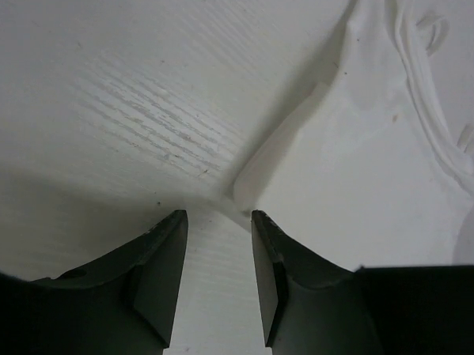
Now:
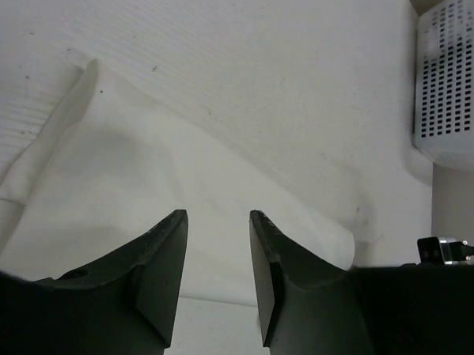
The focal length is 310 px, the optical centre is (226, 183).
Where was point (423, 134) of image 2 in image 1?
out of view
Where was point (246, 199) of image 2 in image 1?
hidden
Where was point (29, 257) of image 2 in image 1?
out of view
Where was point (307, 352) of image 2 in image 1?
on the gripper
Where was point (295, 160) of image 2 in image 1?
hidden
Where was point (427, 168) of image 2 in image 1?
out of view
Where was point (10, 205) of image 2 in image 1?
hidden
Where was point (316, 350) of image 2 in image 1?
on the gripper
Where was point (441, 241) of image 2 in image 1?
out of view
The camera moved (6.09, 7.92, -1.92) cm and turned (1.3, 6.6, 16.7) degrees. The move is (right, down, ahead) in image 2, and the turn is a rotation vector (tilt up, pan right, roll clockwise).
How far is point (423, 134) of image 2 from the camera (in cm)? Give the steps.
Same point in image 1: out of view, so can't triangulate
Estimated depth ≈ 56.9 cm
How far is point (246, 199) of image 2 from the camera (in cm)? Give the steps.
Same point in image 1: hidden, so can't triangulate
Estimated depth ≈ 27.3 cm
